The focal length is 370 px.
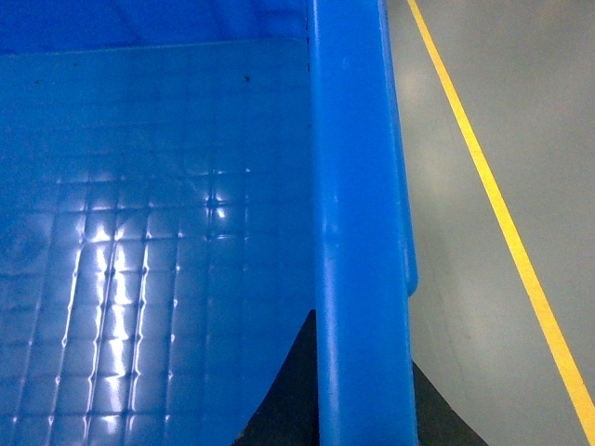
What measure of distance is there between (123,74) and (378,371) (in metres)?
0.293

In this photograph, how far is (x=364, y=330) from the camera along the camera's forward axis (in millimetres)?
64

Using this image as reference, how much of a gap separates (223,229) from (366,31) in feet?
0.581

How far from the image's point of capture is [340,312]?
6.5 cm

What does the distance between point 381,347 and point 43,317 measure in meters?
0.242

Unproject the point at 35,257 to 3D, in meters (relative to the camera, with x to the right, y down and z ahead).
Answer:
(-0.176, 0.018, 0.243)

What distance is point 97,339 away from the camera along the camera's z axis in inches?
8.68

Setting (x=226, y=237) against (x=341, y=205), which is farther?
(x=226, y=237)

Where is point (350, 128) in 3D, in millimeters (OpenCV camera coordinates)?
(9, -20, 72)

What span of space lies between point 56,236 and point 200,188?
102 millimetres

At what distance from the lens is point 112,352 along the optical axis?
0.219 meters

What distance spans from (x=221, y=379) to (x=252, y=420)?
0.548 ft

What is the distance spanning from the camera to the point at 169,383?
218 millimetres

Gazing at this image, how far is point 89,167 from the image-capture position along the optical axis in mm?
259

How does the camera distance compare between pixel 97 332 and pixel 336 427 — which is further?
pixel 97 332

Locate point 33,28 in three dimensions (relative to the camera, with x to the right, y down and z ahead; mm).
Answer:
(-190, -143, 262)

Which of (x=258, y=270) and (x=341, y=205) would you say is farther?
(x=258, y=270)

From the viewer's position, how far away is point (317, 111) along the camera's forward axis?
7.4cm

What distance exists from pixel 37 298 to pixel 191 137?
142 millimetres

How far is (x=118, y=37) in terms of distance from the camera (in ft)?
0.887

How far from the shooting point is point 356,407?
6.0 centimetres
